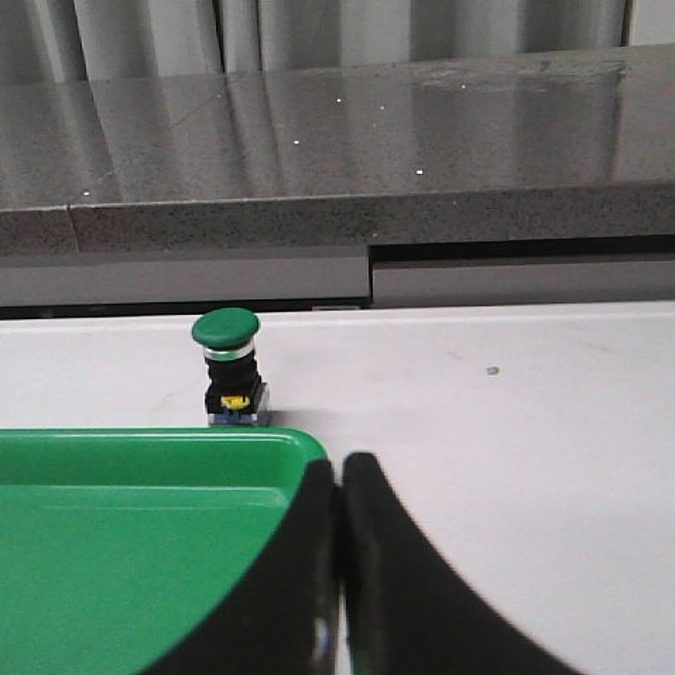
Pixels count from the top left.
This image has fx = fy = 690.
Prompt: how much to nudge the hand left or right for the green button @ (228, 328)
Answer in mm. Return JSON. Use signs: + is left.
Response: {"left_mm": 64}

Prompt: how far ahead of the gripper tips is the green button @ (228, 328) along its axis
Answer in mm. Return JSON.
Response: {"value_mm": 260}

